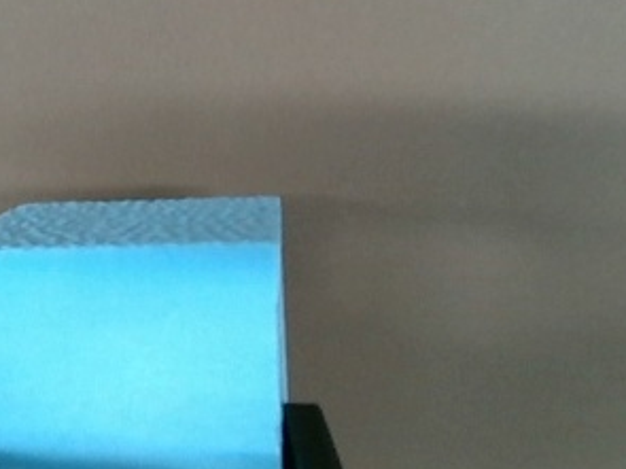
**How far is the spot at 204,179 from where the picture was taken in centimeters?**
20.6cm

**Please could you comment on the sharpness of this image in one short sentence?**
The image is rather soft and grainy, with little fine detail.

**Checking: how far is the blue block @ 109,383 from my camera right now in centimeters?**
12.5cm

**I'm trying to figure out if the spot at 71,202 or the spot at 423,427 is closer to the camera. Which?**
The spot at 71,202

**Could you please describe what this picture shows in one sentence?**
A bright blue, block-like object with a greyer, textured top edge sits at the lower left against a plain brownish-grey surface, with a small dark piece beside it at the bottom.

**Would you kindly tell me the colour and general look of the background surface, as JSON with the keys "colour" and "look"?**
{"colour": "brownish grey", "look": "plain with soft shadows"}

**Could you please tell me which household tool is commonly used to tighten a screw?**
A screwdriver

